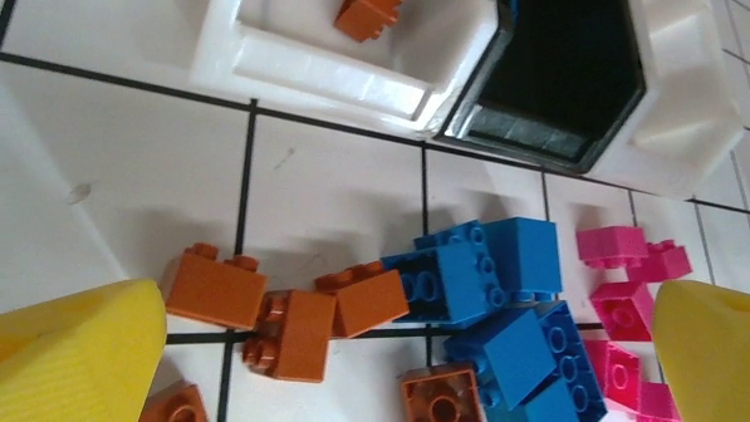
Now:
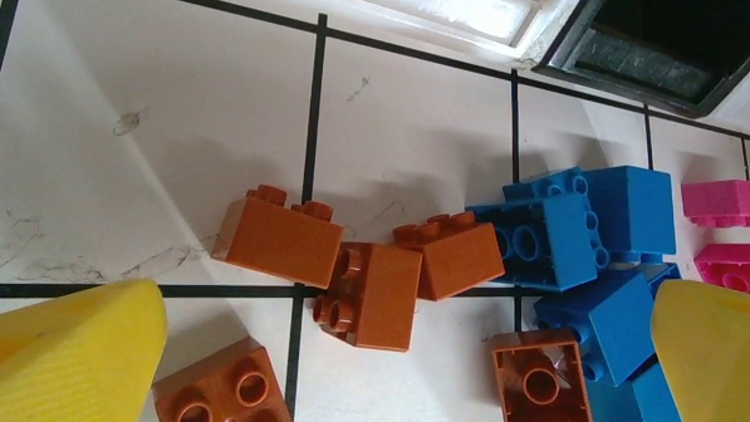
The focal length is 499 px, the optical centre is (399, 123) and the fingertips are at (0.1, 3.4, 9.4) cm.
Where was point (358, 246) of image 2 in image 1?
[281, 293]
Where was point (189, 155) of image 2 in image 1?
[133, 219]
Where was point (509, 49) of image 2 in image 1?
[410, 123]
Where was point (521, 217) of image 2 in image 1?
[425, 264]
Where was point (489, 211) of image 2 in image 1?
[398, 260]
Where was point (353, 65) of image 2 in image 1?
[280, 138]
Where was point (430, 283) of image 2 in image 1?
[342, 322]
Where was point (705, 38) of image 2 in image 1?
[580, 108]
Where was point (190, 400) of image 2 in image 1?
out of view
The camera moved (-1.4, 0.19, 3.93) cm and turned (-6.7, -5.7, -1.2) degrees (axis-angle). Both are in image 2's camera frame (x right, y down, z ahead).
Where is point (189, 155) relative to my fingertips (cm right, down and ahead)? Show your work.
Same point in image 1: (133, 219)
Lens distortion: small
Corrected for the turn = (133, 219) rotated by (6.7, 5.7, 1.2) degrees = (196, 152)
Disparity in x = 196 - 189 = 7 px, too small to triangulate
Depth ≈ 16.7 cm
Right of the camera = (x - centre x) · depth / focal length = (189 - 399) · 16.7 / 499 = -7.0 cm
Down from the camera = (y - centre y) · depth / focal length = (155 - 123) · 16.7 / 499 = 1.1 cm
Offset = (right, down, depth) - fingertips = (-7.0, 1.1, 16.7) - (0.1, 3.4, 9.4) = (-7.1, -2.3, 7.3) cm
Between the fingers? no
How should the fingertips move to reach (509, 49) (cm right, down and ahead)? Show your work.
Same point in image 1: (410, 123)
Lens distortion: small
Corrected for the turn = (410, 123) rotated by (6.7, 5.7, 1.2) degrees = (461, 65)
Disparity in x = 461 - 509 = -48 px
Pixels from centre = 461 - 399 = 62 px
Depth = (focal length · move right - pixels from centre · move ahead) / disparity = (499 · (-1.4) - 62 · 3.93) / (-48) = (-698.6 - 243.66) / (-48) = -942.26 / (-48) = 19.6 cm
Right of the camera = (x - centre x) · depth / focal length = (509 - 399) · 19.6 / 499 = 4.3 cm
Down from the camera = (y - centre y) · depth / focal length = (49 - 123) · 19.6 / 499 = -2.9 cm
Offset = (right, down, depth) - fingertips = (4.3, -2.9, 19.6) - (0.1, 3.4, 9.4) = (4.2, -6.3, 10.2) cm
Between the fingers? no
